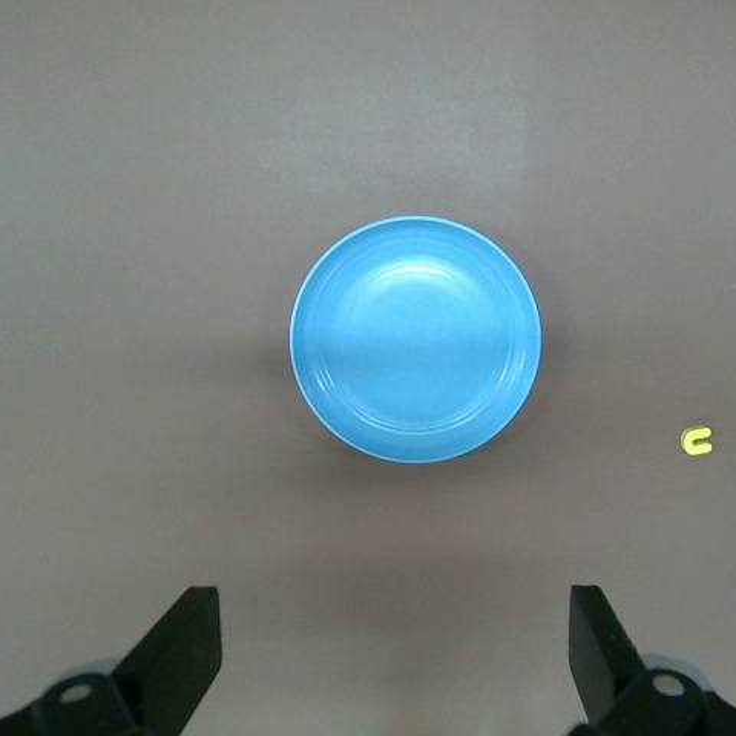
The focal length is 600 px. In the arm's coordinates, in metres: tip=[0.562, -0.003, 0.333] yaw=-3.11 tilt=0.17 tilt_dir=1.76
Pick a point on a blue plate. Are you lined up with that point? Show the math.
Blue plate: at (417, 333)
Going straight down, the gripper lands at: (409, 347)
Offset right in the picture ≈ 0.007 m
Offset up in the picture ≈ 0.012 m
Picture right, in the arm's axes = (cos(yaw), sin(yaw)) = (cos(-3.11), sin(-3.11)) = (-1.000, -0.032)
Picture up, in the arm's axes = (-sin(yaw), cos(yaw)) = (0.032, -1.000)
Move = offset right × picture right + offset up × picture up = 0.007 × (-1.000, -0.032) + 0.012 × (0.032, -1.000) = (-0.007, -0.012) m
Target = tip + move = (0.562, -0.003) + (-0.007, -0.012) = (0.555, -0.015) m
Length of the move = √((-0.007)² + (-0.012)²) = 0.014 m
Lined up (within 0.02 m)? 0.014 < 0.02, so yes
